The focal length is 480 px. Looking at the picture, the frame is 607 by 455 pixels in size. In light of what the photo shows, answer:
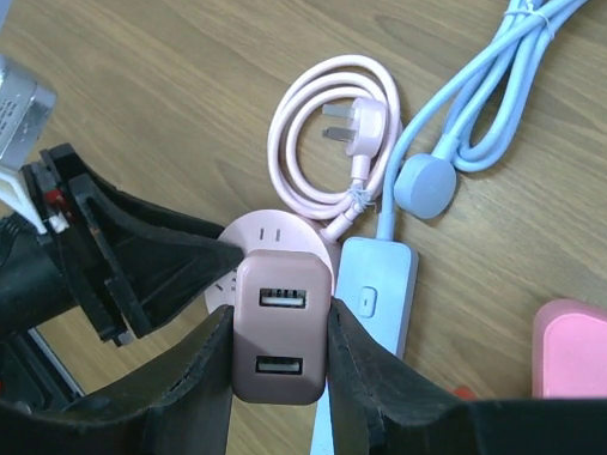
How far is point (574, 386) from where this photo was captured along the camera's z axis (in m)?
0.21

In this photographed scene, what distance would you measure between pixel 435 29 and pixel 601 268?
0.580ft

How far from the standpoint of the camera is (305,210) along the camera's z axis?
326 millimetres

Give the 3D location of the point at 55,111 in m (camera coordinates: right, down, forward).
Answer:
(-0.248, -0.116, 0.473)

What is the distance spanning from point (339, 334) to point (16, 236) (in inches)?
8.13

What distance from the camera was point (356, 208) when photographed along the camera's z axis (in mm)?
305

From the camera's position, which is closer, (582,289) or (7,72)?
(7,72)

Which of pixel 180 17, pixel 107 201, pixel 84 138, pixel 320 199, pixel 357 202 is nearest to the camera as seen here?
pixel 107 201

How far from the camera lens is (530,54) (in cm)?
25.8

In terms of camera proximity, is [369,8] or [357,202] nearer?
[357,202]

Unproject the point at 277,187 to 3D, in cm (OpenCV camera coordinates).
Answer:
(-1.9, -2.8, 33.7)

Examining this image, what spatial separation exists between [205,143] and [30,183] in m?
0.17

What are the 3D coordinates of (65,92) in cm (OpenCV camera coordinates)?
(-23.6, -13.3, 46.9)

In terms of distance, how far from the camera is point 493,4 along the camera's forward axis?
295 mm

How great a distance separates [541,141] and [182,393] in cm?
26.4

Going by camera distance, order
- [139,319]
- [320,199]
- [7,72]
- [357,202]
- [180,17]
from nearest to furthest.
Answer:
[7,72], [139,319], [357,202], [320,199], [180,17]

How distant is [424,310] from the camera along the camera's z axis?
293 mm

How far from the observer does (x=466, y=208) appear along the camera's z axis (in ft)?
0.95

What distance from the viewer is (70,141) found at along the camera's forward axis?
1.509 feet

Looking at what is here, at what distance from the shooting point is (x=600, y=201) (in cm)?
25.8

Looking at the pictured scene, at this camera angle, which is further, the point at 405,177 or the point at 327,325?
the point at 405,177

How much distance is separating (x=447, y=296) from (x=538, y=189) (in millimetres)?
81

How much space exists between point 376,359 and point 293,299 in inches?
1.50
